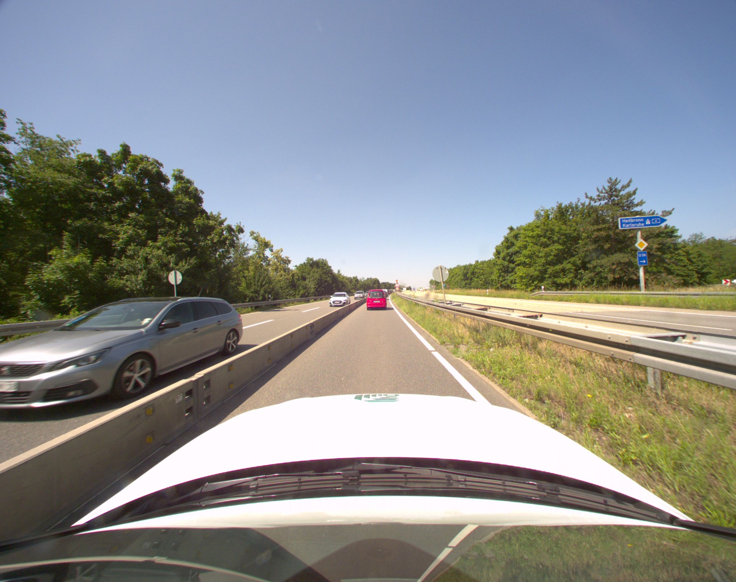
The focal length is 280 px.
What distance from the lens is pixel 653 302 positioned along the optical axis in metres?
14.9

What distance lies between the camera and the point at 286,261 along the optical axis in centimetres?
4772

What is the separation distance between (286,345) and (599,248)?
35.0 meters

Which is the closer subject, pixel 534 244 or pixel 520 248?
pixel 534 244

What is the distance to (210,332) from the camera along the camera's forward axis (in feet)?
19.9

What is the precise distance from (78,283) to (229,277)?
11.6 m

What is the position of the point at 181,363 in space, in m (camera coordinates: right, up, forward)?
(-3.56, -1.36, 5.10)

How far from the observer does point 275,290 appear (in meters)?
32.9

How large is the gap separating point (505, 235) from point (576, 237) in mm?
14686

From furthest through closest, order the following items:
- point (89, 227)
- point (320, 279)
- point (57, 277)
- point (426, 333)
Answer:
point (320, 279)
point (89, 227)
point (57, 277)
point (426, 333)

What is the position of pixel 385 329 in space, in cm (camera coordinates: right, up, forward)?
(48, -158, 1097)

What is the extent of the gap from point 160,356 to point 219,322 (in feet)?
5.61

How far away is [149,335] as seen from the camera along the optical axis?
4.78m

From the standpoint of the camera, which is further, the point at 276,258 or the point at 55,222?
the point at 276,258

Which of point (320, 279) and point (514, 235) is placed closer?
point (514, 235)

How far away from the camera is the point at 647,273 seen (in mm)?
32520

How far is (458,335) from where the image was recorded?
827 cm

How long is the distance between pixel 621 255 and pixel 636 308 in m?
18.2

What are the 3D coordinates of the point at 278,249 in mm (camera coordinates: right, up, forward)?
(-16035, 6581, 46732)

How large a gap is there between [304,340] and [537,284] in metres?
36.5

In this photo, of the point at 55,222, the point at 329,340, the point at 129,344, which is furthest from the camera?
the point at 55,222

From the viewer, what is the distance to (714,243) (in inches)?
2528

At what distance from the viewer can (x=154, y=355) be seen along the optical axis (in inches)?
185
